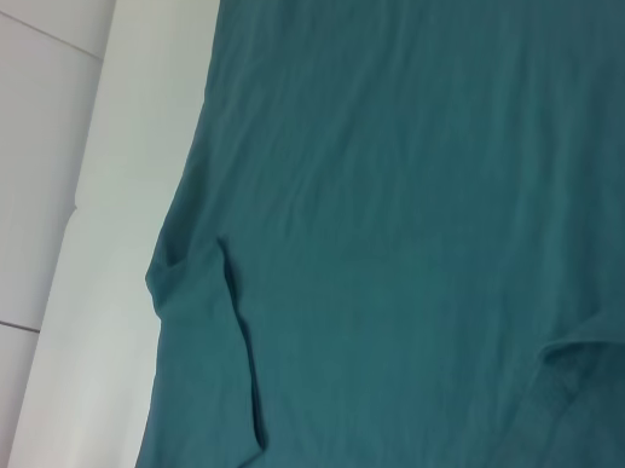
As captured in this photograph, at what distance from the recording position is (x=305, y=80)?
0.55 metres

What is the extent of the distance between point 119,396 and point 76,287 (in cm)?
21.7

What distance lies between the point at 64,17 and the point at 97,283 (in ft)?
1.33

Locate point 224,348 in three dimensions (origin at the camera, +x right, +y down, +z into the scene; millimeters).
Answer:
(-63, 82, 517)

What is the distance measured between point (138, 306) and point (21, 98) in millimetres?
409

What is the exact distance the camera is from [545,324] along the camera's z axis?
31.8cm

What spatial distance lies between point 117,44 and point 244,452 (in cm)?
67.1

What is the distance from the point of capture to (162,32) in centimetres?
83.4

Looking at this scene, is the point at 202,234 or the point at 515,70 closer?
the point at 515,70

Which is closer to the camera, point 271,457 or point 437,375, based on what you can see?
point 437,375

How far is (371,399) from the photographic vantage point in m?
0.39

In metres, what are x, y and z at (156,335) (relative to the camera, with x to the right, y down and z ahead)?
(-0.133, 0.087, 0.619)

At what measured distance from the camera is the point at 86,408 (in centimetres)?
69.8

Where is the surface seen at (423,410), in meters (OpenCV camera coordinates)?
(0.054, 0.086, 0.359)

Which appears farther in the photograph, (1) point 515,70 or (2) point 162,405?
(2) point 162,405

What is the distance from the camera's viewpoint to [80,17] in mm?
988

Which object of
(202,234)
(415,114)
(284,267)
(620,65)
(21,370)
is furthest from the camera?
(21,370)

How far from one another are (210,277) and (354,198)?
15.9cm

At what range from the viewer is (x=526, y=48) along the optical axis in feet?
1.24

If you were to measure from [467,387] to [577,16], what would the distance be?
0.18 m

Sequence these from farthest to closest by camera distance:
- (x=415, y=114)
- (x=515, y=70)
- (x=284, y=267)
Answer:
(x=284, y=267), (x=415, y=114), (x=515, y=70)

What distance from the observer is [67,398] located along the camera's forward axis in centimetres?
74.8

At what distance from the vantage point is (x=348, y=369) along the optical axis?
412 millimetres
